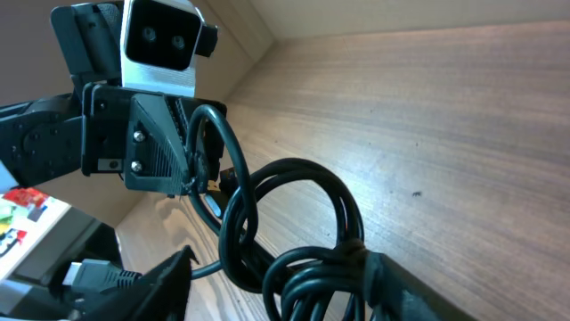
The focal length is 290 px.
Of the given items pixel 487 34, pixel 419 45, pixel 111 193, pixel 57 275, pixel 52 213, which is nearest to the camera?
pixel 487 34

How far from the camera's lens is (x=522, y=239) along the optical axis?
289 millimetres

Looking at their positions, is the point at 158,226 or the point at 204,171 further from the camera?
the point at 158,226

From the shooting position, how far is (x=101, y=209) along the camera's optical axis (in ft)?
2.697

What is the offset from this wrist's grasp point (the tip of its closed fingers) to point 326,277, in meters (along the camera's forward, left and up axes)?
(0.026, -0.019, -0.015)

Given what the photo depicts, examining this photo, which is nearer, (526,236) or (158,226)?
(526,236)

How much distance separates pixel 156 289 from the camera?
6.8 cm

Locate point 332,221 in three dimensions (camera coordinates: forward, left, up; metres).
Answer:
(0.432, -0.076, -0.092)

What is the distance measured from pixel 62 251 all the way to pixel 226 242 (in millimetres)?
2335

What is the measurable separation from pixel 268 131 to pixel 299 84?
0.149 metres

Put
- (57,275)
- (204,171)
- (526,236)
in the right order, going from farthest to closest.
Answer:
1. (57,275)
2. (526,236)
3. (204,171)

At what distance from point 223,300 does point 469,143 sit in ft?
1.420

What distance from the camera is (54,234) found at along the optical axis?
183.1 cm

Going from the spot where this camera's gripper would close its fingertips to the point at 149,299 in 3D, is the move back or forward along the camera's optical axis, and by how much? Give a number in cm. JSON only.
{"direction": "back", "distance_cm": 3.0}

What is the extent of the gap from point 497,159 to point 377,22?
41.7 centimetres

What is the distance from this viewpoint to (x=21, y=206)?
1.696m

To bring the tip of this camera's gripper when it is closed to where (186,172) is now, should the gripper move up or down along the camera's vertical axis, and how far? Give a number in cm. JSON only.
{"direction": "up", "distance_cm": 2.8}

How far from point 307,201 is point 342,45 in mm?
430

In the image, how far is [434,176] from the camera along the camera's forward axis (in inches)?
15.01

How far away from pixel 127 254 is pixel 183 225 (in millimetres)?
203

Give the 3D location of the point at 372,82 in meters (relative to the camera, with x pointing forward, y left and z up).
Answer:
(0.562, -0.177, 0.151)

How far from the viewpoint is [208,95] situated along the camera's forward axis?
0.903 meters

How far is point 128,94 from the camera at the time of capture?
0.187 metres

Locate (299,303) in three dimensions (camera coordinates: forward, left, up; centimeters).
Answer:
(12.7, -0.8, -6.3)

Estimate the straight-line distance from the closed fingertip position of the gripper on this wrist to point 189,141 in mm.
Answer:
95

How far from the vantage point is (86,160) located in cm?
19.6
